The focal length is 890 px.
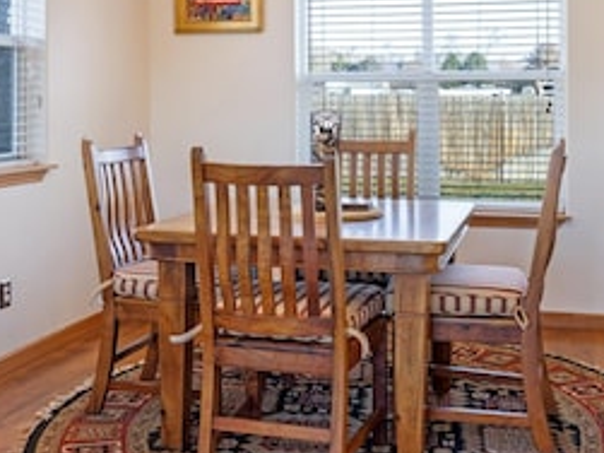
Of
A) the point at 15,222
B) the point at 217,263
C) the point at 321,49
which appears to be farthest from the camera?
the point at 321,49

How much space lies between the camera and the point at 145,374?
356 centimetres

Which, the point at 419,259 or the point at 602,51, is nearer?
the point at 419,259

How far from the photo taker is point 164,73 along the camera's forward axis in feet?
16.6

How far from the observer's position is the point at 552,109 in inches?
179

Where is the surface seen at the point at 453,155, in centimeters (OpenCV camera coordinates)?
(82, -39, 474)

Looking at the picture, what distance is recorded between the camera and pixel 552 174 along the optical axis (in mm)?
2682

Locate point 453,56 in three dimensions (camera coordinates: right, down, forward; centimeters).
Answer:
(81, -91, 467)

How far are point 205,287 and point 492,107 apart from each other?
253cm

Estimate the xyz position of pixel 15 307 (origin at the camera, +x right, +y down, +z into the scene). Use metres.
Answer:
(-1.25, 0.34, 4.00)

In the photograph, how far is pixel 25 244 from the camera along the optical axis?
4030 mm

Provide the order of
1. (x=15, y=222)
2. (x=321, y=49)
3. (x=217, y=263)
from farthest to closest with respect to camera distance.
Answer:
(x=321, y=49) → (x=15, y=222) → (x=217, y=263)

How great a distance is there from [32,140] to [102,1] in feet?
2.94

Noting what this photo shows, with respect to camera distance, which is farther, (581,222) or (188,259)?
(581,222)

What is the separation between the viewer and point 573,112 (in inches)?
174

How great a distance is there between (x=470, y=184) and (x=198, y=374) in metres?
1.84

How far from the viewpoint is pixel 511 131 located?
4.63 metres

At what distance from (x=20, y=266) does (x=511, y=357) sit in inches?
87.0

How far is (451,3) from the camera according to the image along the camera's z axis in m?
4.62

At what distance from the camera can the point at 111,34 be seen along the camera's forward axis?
4.65m

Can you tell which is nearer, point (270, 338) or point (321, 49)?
point (270, 338)

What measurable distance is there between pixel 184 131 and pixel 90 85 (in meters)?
0.73

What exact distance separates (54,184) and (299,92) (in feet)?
4.74
